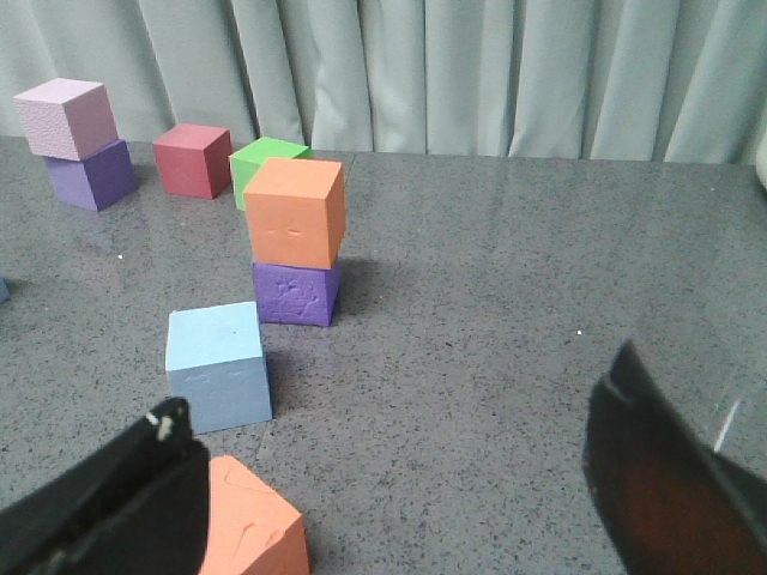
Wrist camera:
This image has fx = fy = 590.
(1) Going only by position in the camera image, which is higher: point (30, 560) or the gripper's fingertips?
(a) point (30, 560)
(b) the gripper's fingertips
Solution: b
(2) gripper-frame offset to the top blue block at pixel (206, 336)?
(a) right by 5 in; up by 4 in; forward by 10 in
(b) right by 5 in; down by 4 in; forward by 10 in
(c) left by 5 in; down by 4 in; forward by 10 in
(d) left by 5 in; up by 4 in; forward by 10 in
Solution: c
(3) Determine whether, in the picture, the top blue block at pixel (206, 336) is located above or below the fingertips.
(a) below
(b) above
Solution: b
